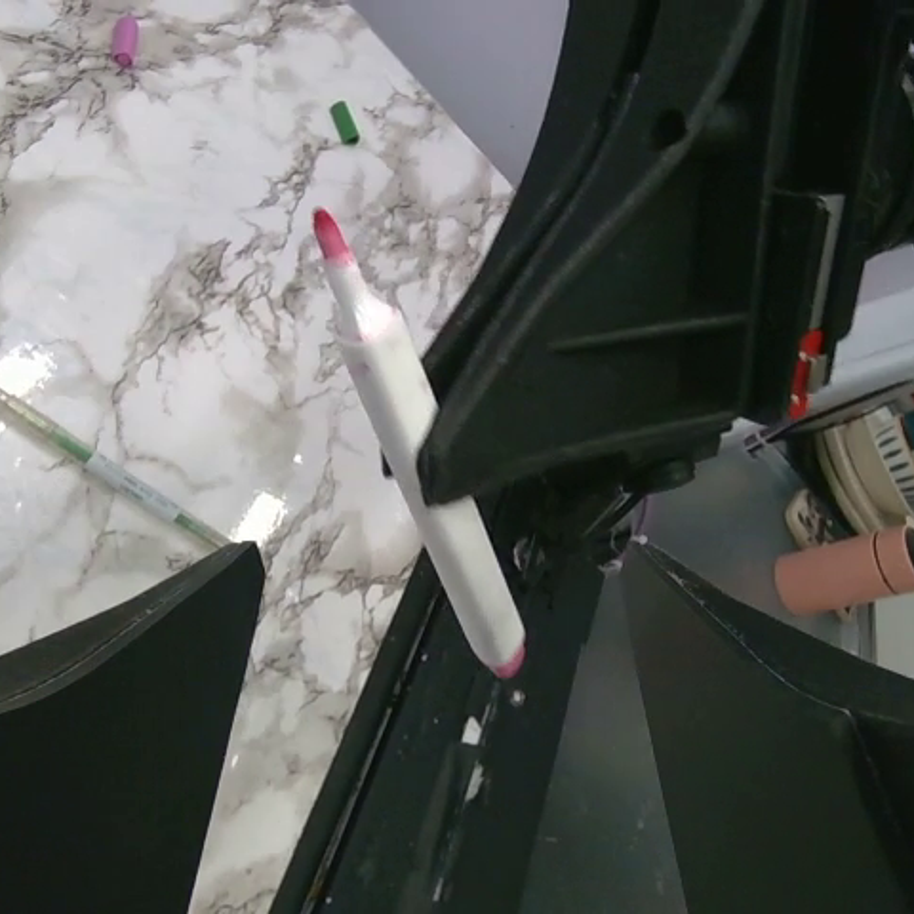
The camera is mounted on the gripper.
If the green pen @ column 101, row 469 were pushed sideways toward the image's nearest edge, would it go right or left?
left
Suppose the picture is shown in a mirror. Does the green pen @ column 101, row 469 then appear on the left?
no
